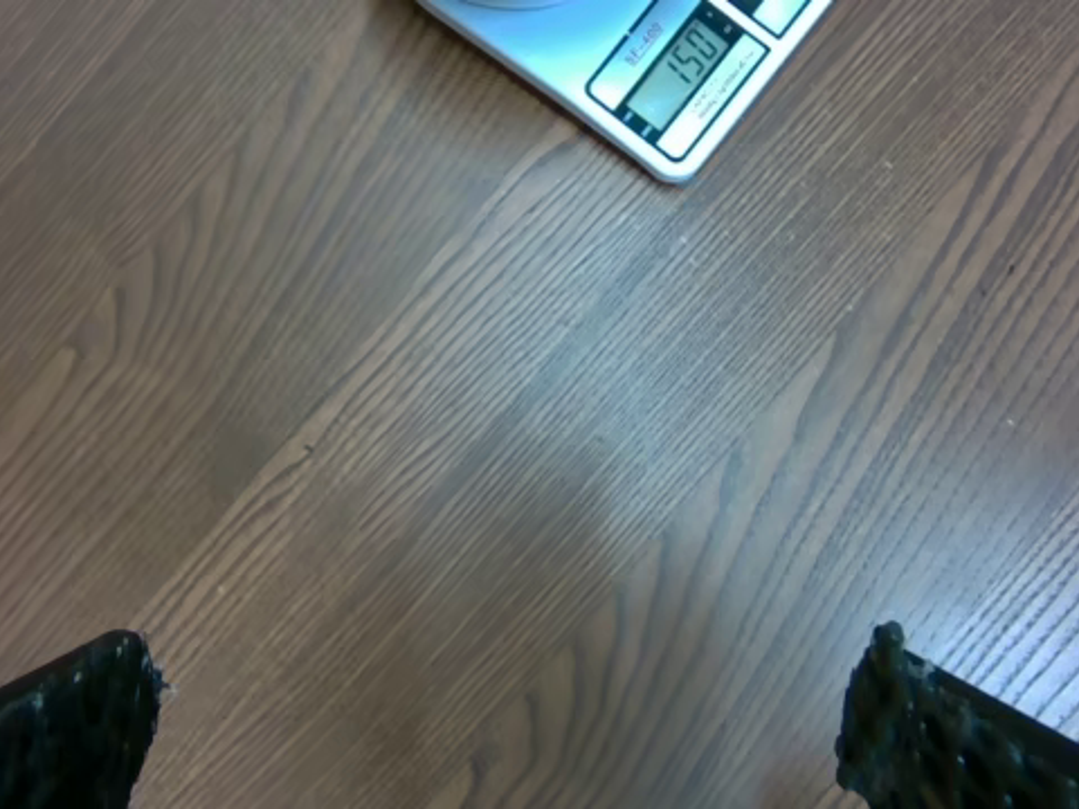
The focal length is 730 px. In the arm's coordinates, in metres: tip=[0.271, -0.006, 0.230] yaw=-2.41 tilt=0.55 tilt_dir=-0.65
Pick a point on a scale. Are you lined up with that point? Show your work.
Scale: at (662, 66)
Spot straight below the gripper: (565, 525)
Error right in the image ~ 0.045 m
Error up in the image ~ 0.207 m
Image right, in the arm's axes = (cos(yaw), sin(yaw)) = (cos(-2.41), sin(-2.41)) = (-0.744, -0.668)
Image up, in the arm's axes = (-sin(yaw), cos(yaw)) = (0.668, -0.744)
Move = error right * image right + error up * image up = 0.045 * (-0.744, -0.668) + 0.207 * (0.668, -0.744) = (0.105, -0.184) m
New position = tip + move = (0.271, -0.006) + (0.105, -0.184) = (0.376, -0.190) m
Distance to move = sqrt(0.105**2 + (-0.184)**2) = 0.212 m
Lined up (within 0.02 m)? 0.212 >= 0.02, so no
